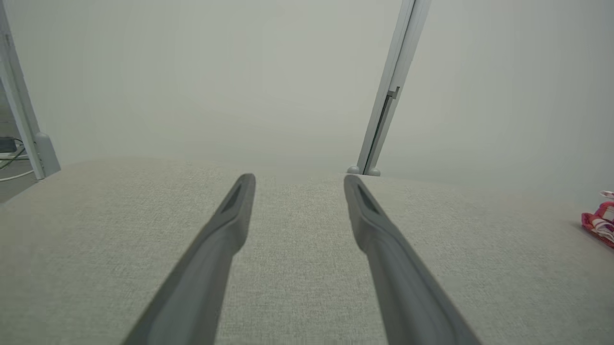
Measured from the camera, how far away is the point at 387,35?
58.8cm

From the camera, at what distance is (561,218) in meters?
0.406

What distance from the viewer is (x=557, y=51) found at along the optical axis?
0.607 meters

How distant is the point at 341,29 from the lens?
1.898ft

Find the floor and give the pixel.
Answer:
(14, 186)

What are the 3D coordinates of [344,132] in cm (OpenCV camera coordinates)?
(11.4, -10.0, 70.6)

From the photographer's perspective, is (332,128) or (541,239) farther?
(332,128)

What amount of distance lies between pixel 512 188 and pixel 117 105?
1.312 m

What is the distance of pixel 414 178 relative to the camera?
79.2 cm

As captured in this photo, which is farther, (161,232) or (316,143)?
(316,143)

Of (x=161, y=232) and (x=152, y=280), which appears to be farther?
(x=161, y=232)

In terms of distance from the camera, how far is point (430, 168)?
2.548 ft

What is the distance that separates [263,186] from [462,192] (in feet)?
1.232

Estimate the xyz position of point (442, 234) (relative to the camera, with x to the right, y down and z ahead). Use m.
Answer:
(0.181, 0.092, 0.308)

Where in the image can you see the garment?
(599,222)

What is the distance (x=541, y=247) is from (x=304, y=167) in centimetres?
56.9

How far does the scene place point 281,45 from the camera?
0.591 metres

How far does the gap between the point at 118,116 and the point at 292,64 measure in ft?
1.716

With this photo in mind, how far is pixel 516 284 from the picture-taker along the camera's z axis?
24.8 centimetres
